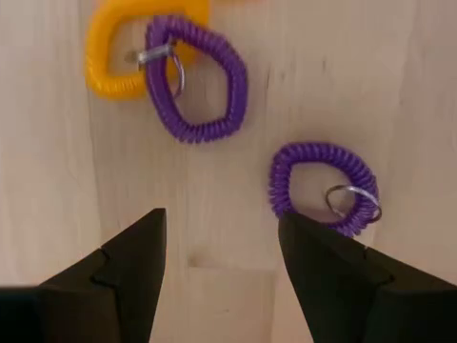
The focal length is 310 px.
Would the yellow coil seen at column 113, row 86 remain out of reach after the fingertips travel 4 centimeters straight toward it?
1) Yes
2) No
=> 1) Yes
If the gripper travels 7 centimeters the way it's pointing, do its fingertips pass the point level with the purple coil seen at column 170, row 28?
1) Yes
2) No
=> 1) Yes
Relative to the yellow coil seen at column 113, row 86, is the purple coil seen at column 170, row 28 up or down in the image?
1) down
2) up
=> 2) up
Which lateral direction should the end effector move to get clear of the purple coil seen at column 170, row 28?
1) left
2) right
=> 2) right
